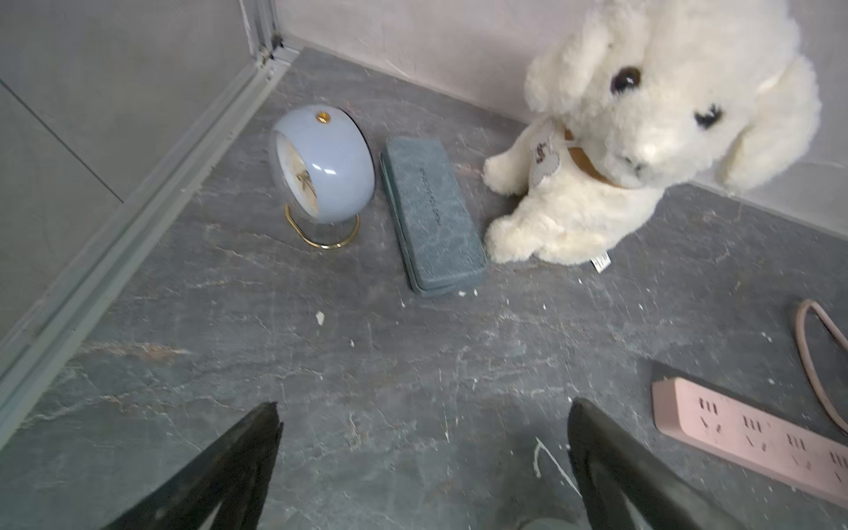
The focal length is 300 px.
Poking the pink power strip so it moves toward the image's vertical centre line: left or right side? -> right
Does the pink power strip lie within pixel columns width / 2 to width? -> yes
